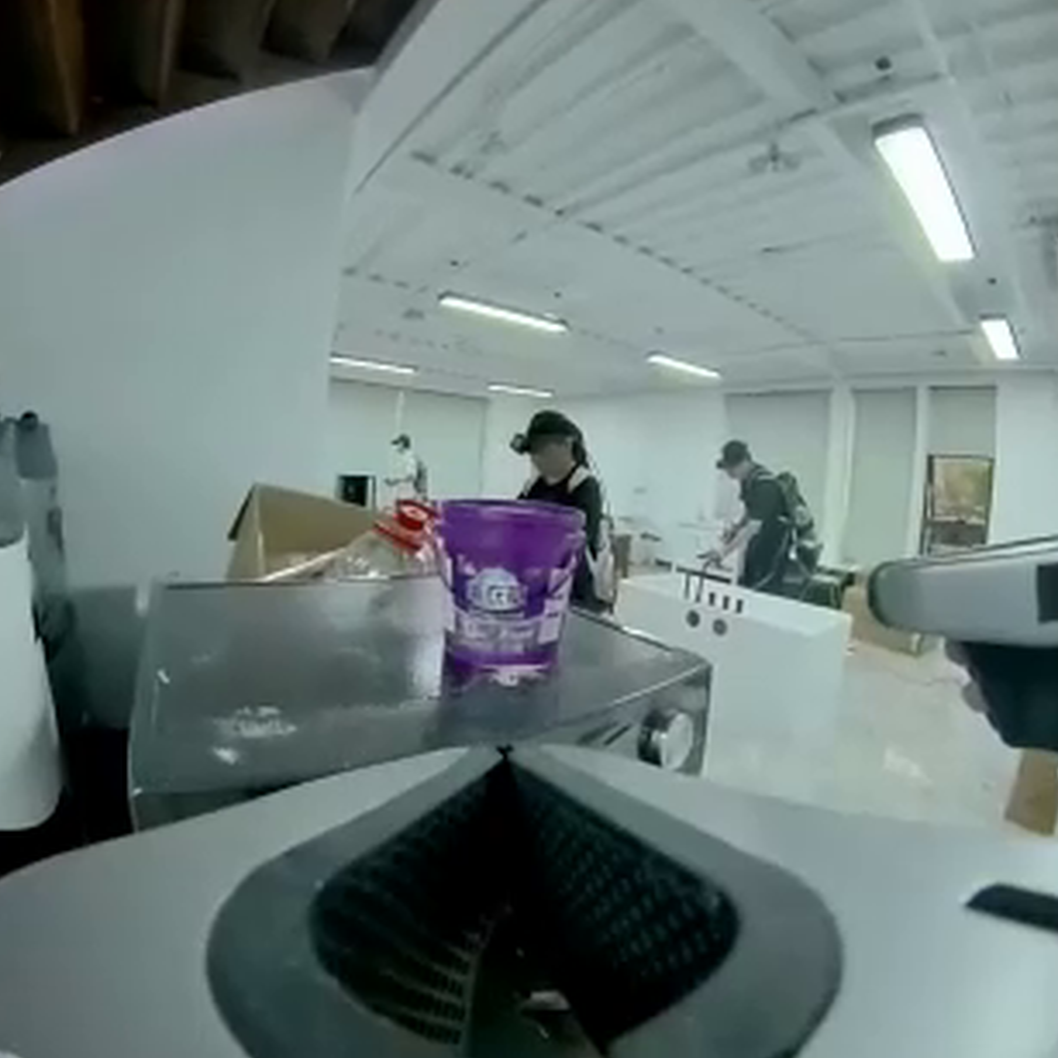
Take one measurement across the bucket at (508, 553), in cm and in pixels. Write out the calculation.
Physical size ≈ 12.8 cm
Edges: (449, 591), (570, 591)
Apparent size = 570 − 449 = 121 px
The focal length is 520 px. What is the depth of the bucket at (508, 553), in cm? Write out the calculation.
Distance from the camera = focal length × physical size / apparent size = 520 × 12.8 / 121 = 55.0 cm
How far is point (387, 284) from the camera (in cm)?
437.0
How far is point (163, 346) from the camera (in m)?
1.346
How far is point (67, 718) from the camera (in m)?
0.983
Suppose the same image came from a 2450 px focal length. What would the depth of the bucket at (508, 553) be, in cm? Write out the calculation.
Distance from the camera = focal length × physical size / apparent size = 2450 × 12.8 / 121 = 259.2 cm
